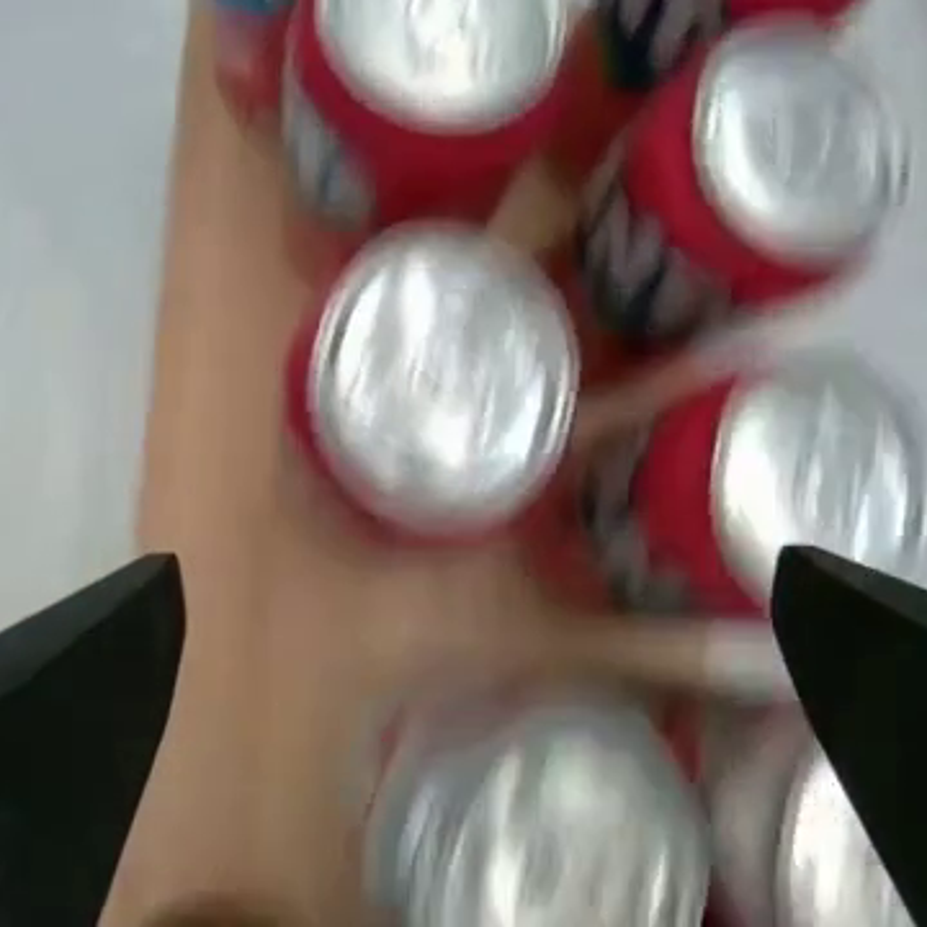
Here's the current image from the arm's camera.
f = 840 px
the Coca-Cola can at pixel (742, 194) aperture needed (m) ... 0.06
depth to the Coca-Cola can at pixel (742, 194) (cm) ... 18
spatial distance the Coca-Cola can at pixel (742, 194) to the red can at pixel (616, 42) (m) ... 0.05
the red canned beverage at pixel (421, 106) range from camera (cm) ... 18
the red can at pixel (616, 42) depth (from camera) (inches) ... 8
